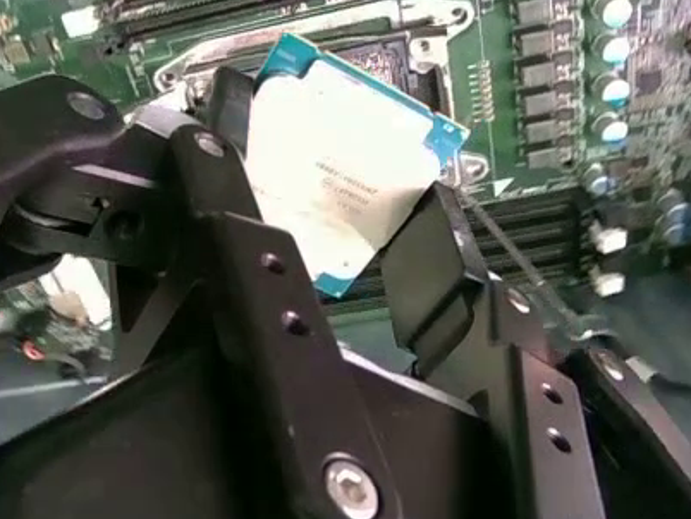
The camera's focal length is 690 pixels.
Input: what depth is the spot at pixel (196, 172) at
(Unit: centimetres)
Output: Its depth is about 9.9 cm.
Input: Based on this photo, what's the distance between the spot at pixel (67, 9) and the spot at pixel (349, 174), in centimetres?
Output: Approximately 10.4 cm.
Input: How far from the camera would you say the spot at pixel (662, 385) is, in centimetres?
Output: I'd say 23.8 cm.
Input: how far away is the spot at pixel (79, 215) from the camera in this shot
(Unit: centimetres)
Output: It's about 9.8 cm away.
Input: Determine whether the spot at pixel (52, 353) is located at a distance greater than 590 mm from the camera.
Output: no
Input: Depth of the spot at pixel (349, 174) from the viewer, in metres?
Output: 0.144 m.
